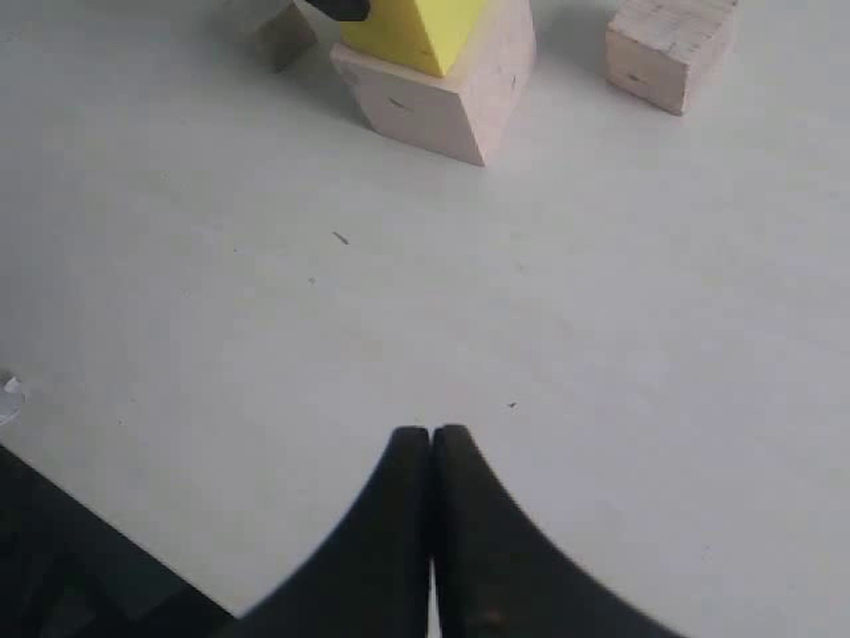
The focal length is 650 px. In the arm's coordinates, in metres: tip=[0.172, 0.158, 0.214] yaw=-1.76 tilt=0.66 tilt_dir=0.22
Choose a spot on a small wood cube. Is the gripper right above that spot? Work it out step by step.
Small wood cube: pixel (666, 45)
Where the gripper would land: (547, 467)
Offset right in the image ≈ 0.069 m
Offset up in the image ≈ 0.210 m
Image right, in the arm's axes = (cos(yaw), sin(yaw)) = (cos(-1.76), sin(-1.76)) = (-0.188, -0.982)
Image up, in the arm's axes = (-sin(yaw), cos(yaw)) = (0.982, -0.188)
Move = offset right * image right + offset up * image up = 0.069 * (-0.188, -0.982) + 0.210 * (0.982, -0.188) = (0.193, -0.107) m
Target = tip + move = (0.172, 0.158) + (0.193, -0.107) = (0.365, 0.051) m
Distance to move = sqrt(0.193^2 + (-0.107)^2) = 0.221 m
Lined up (within 0.02 m)? 0.221 >= 0.02, so no
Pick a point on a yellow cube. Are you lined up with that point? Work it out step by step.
Yellow cube: pixel (417, 33)
Where the gripper would land: (547, 467)
Offset right in the image ≈ -0.046 m
Offset up in the image ≈ 0.196 m
Image right, in the arm's axes = (cos(yaw), sin(yaw)) = (cos(-1.76), sin(-1.76)) = (-0.188, -0.982)
Image up, in the arm's axes = (-sin(yaw), cos(yaw)) = (0.982, -0.188)
Move = offset right * image right + offset up * image up = -0.046 * (-0.188, -0.982) + 0.196 * (0.982, -0.188) = (0.201, 0.008) m
Target = tip + move = (0.172, 0.158) + (0.201, 0.008) = (0.373, 0.166) m
Distance to move = sqrt(0.201^2 + 0.008^2) = 0.201 m
Lined up (within 0.02 m)? 0.201 >= 0.02, so no
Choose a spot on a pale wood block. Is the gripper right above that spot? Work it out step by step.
Pale wood block: pixel (456, 113)
Where the gripper would land: (547, 467)
Offset right in the image ≈ -0.039 m
Offset up in the image ≈ 0.183 m
Image right, in the arm's axes = (cos(yaw), sin(yaw)) = (cos(-1.76), sin(-1.76)) = (-0.188, -0.982)
Image up, in the arm's axes = (-sin(yaw), cos(yaw)) = (0.982, -0.188)
Move = offset right * image right + offset up * image up = -0.039 * (-0.188, -0.982) + 0.183 * (0.982, -0.188) = (0.187, 0.004) m
Target = tip + move = (0.172, 0.158) + (0.187, 0.004) = (0.359, 0.162) m
Distance to move = sqrt(0.187^2 + 0.004^2) = 0.187 m
Lined up (within 0.02 m)? 0.187 >= 0.02, so no
